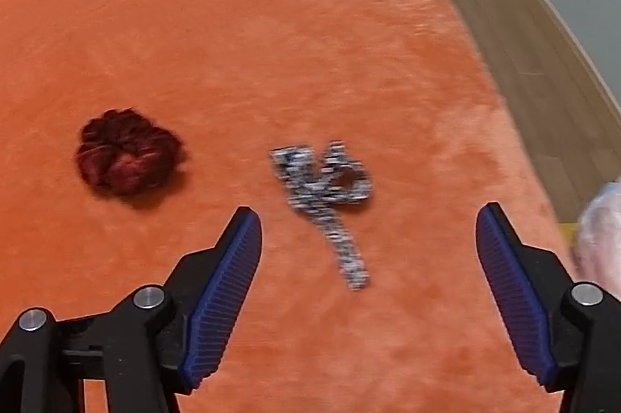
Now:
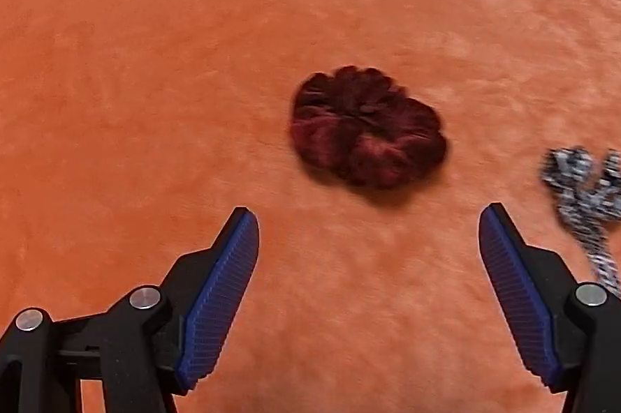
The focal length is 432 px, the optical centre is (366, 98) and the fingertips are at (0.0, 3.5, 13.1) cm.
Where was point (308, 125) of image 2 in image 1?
[82, 156]
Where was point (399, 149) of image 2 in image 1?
[138, 164]
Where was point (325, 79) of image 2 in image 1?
[97, 122]
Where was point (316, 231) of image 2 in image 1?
[97, 231]
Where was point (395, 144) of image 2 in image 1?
[138, 161]
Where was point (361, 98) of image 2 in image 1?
[119, 132]
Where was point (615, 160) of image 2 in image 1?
[336, 150]
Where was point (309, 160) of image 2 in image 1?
[88, 181]
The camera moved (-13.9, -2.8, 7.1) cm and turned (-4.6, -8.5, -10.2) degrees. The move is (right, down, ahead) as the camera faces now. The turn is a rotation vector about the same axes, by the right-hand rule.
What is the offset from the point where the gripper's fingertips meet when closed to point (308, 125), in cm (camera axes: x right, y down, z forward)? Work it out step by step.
In image 1: (82, 156)
Lens distortion: too large to triangulate
Depth by eye: about 22.3 cm
Right of the camera = (x - centre x) * depth / focal length = (308 - 366) * 22.3 / 432 = -3.0 cm
Down from the camera = (y - centre y) * depth / focal length = (125 - 98) * 22.3 / 432 = 1.4 cm
Offset = (right, down, depth) - fingertips = (-3.0, 1.4, 22.3) - (0.0, 3.5, 13.1) = (-3.0, -2.1, 9.2) cm
Would the fingertips close on that exact spot? no
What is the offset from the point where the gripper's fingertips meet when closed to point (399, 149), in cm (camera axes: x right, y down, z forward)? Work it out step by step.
In image 1: (138, 164)
Lens distortion: too large to triangulate
Depth by eye: about 22.0 cm
Right of the camera = (x - centre x) * depth / focal length = (399 - 366) * 22.0 / 432 = 1.7 cm
Down from the camera = (y - centre y) * depth / focal length = (149 - 98) * 22.0 / 432 = 2.6 cm
Offset = (right, down, depth) - fingertips = (1.7, 2.6, 22.0) - (0.0, 3.5, 13.1) = (1.7, -0.9, 8.9) cm
Would the fingertips close on that exact spot? no
